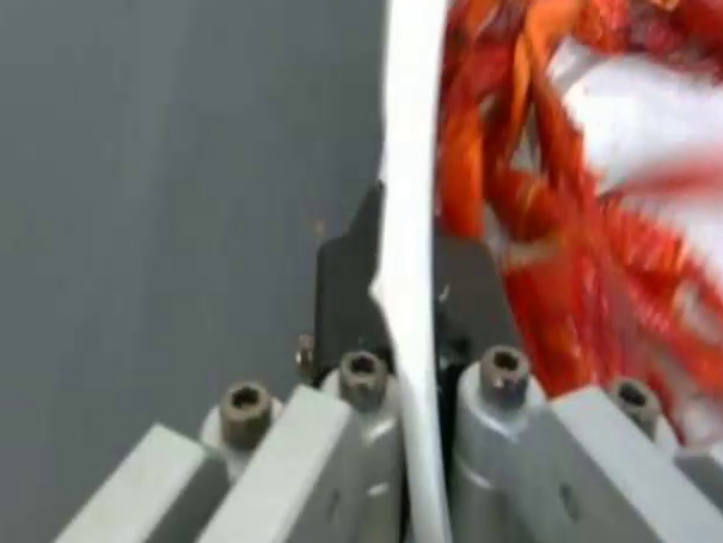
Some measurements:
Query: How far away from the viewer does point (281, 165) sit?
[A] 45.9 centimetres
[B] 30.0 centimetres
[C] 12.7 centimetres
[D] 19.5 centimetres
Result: [D]
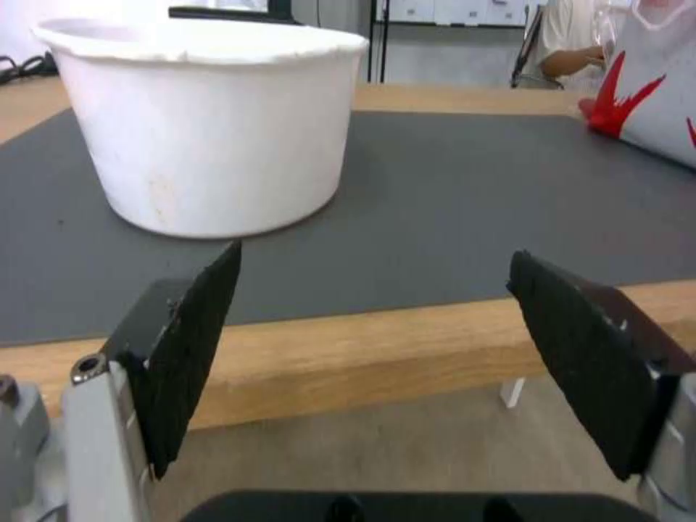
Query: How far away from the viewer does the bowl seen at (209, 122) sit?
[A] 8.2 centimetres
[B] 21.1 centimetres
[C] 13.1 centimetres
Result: [B]
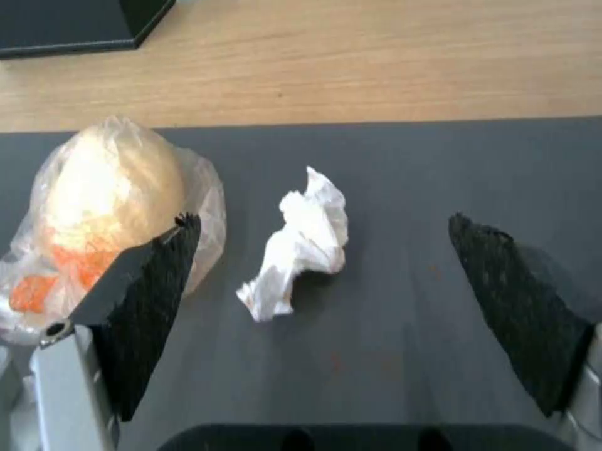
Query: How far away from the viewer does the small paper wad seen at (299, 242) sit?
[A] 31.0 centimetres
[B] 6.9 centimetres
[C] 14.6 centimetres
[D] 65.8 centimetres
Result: [C]
